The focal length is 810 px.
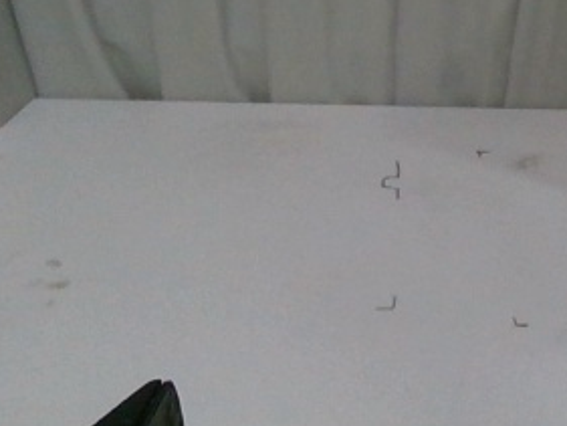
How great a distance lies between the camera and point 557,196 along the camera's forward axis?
65.4 cm

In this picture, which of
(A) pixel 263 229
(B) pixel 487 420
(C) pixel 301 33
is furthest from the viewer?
(C) pixel 301 33

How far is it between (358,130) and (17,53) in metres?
0.35

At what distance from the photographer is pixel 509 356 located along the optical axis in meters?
0.48

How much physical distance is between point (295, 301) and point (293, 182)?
0.18m

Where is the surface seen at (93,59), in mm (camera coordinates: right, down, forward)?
(-182, -150, 831)

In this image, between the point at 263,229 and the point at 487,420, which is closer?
the point at 487,420

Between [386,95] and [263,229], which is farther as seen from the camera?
[386,95]

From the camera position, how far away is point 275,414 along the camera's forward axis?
0.46m

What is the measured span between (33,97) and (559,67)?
542 millimetres

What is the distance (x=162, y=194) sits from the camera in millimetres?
698

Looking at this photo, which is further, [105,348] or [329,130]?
[329,130]

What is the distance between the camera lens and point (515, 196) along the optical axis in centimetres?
65.8

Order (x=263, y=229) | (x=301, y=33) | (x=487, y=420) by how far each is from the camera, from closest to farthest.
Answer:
(x=487, y=420) → (x=263, y=229) → (x=301, y=33)

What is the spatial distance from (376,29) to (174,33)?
0.639 ft

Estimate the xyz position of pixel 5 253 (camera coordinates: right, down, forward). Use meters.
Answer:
(-0.199, 0.030, 0.627)

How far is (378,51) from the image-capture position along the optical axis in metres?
0.78

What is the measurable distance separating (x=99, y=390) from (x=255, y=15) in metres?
0.42

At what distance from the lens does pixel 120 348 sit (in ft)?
1.72

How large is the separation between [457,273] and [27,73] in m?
0.53

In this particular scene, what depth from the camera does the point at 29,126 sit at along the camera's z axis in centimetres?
84.1

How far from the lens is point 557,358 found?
47.5 cm

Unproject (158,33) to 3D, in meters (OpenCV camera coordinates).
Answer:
(-0.118, -0.173, 0.808)
